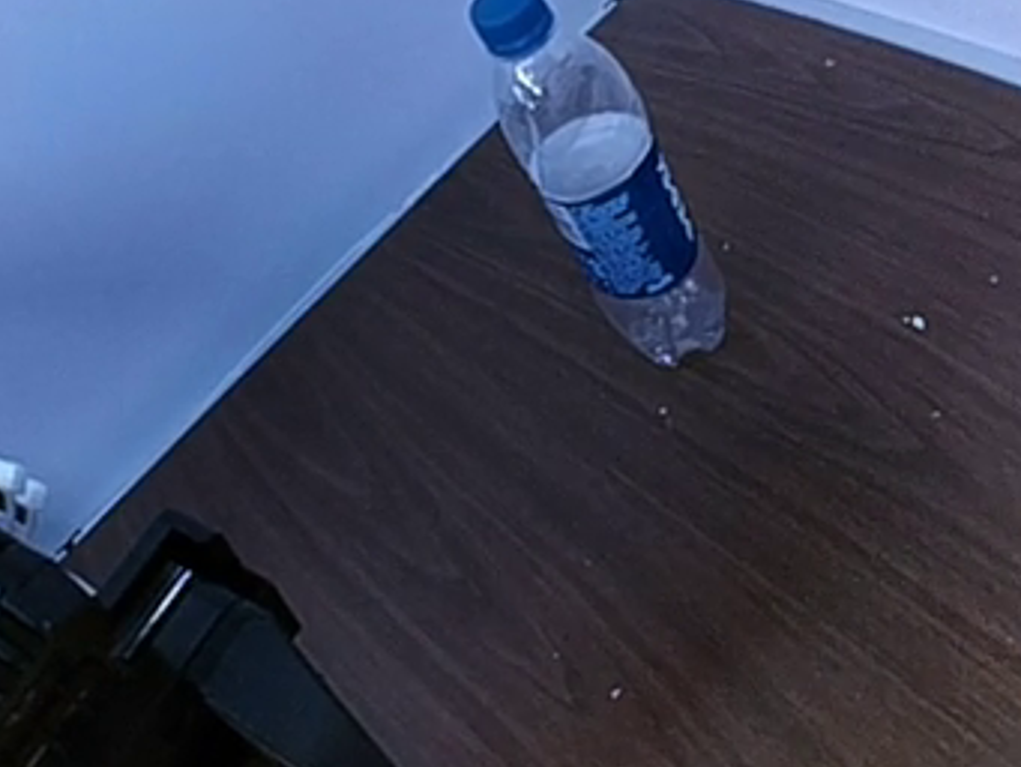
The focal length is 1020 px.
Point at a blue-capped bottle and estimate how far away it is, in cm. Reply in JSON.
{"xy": [576, 124], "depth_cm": 41.2}
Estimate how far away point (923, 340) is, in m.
0.458
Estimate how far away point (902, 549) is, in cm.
40.5
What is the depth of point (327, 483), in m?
0.608
